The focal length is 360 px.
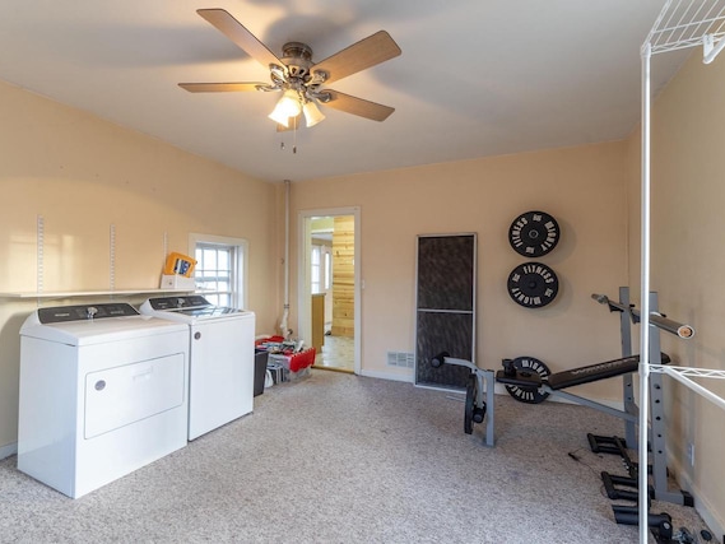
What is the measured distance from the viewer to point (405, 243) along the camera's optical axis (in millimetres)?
4248

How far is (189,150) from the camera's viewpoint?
3.64 m

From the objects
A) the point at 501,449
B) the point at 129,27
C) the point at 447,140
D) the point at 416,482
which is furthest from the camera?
the point at 447,140

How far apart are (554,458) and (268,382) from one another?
2776 millimetres

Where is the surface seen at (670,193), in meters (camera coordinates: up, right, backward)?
(0.51, 1.98, -2.35)

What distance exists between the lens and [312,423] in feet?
9.93

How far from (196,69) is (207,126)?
2.91 feet

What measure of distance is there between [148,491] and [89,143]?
260cm

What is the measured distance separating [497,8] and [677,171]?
60.6 inches

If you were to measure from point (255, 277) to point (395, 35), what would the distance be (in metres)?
3.38

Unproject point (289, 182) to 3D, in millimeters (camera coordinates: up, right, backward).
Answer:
(1210, -988, -4837)

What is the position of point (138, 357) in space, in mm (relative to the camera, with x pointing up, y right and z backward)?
(-556, -1464, -2304)

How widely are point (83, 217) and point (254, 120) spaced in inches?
61.0

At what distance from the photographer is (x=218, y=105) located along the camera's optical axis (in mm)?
2656

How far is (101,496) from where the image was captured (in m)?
2.02

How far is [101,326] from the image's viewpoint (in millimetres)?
2292

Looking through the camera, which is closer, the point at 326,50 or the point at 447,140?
the point at 326,50

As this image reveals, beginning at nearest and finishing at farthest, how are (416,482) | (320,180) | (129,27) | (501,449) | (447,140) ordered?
(129,27) < (416,482) < (501,449) < (447,140) < (320,180)

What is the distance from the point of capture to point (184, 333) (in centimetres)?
263

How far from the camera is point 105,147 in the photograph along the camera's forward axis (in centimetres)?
291

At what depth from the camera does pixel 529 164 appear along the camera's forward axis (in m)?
3.70

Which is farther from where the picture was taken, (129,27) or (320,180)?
(320,180)

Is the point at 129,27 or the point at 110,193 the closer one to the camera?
the point at 129,27
